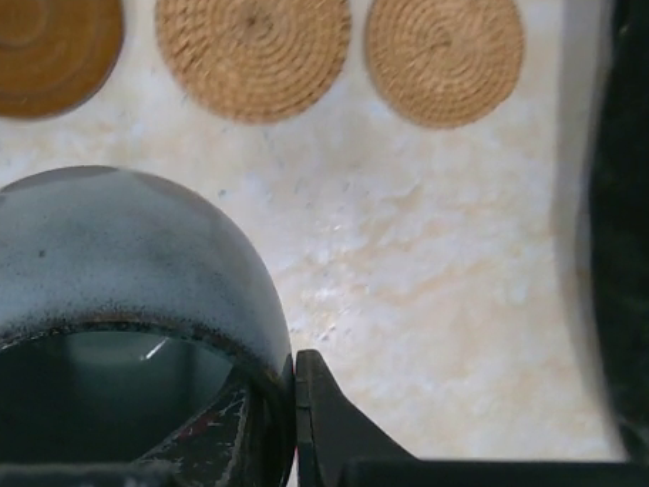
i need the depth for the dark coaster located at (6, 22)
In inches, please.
11.1
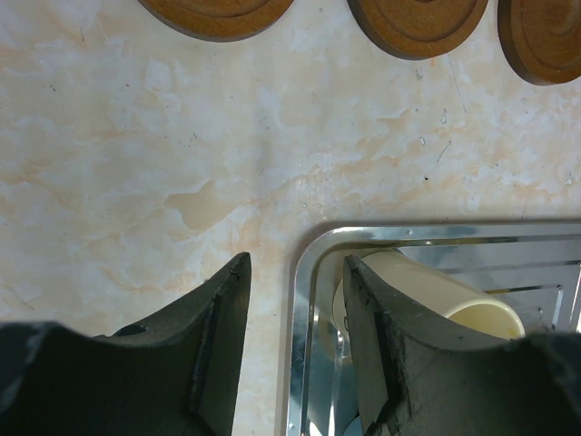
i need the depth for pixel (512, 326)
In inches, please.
7.8
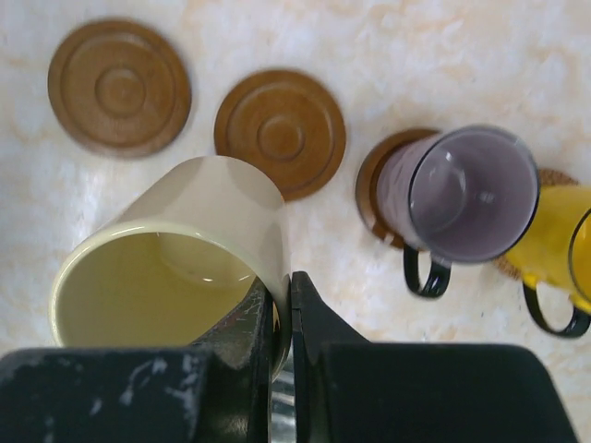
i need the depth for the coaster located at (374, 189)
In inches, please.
12.2
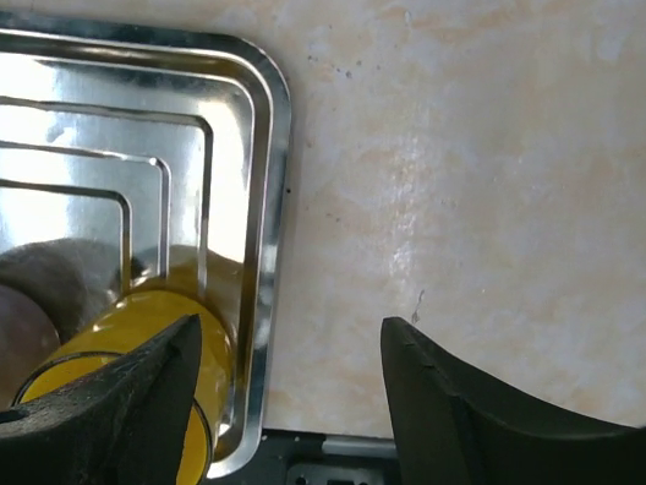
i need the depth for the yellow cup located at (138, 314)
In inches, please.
9.3
